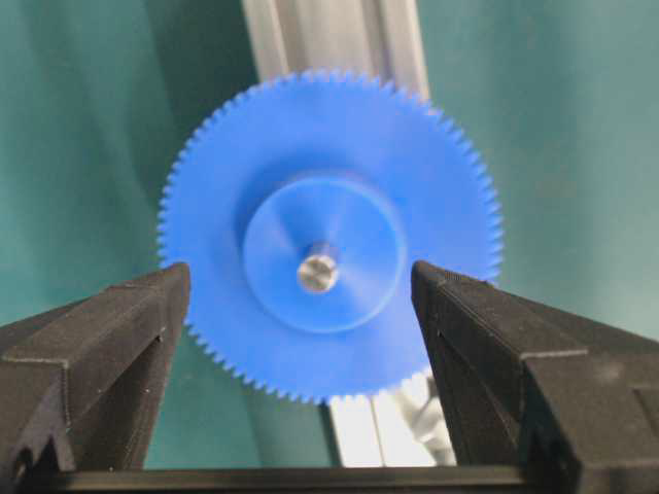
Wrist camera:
Q: How much distance separates the camera from the large gear at (331, 232)?
A: 22.3 cm, roughly.
Q: How far does the camera sit from the shaft at (317, 274)?
A: Estimated at 21.1 cm.
Q: which one is more distant the point at (386, 126) or the point at (520, 117)
A: The point at (520, 117) lies farther out.
